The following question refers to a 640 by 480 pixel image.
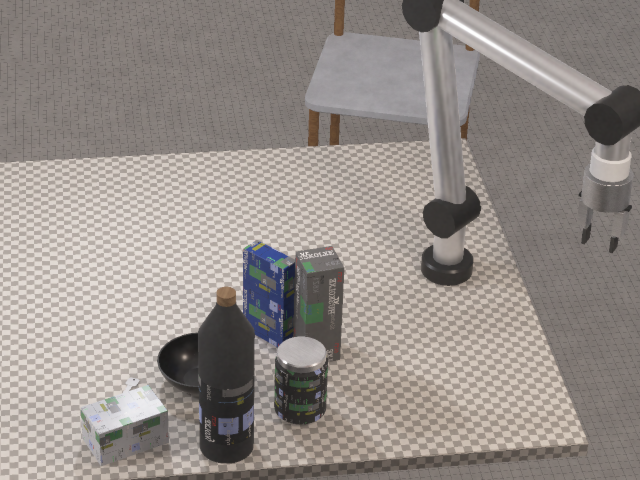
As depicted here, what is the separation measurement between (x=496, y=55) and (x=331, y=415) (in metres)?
0.659

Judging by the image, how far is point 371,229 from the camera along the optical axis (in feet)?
10.713

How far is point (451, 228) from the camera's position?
304.3cm

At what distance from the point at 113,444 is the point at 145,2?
3492 millimetres

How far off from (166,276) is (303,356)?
0.473 metres

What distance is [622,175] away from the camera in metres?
2.767

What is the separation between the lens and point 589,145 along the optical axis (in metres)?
5.272

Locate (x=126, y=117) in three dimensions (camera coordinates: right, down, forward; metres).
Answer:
(-0.610, -0.386, 5.327)

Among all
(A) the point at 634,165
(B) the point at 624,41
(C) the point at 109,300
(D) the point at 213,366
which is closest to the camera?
(D) the point at 213,366

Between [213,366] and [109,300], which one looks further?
[109,300]

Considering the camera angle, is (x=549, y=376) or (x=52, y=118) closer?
(x=549, y=376)

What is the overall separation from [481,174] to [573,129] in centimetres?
41.7

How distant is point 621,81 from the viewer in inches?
220.79

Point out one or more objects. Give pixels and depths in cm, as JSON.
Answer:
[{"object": "bottle", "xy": [226, 381], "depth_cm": 261.6}]

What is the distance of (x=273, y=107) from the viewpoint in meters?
5.404

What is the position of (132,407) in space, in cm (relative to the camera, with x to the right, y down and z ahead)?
(-30.1, 26.9, 271.5)

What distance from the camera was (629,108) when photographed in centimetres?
270.1

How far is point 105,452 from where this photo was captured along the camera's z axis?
268.9 cm
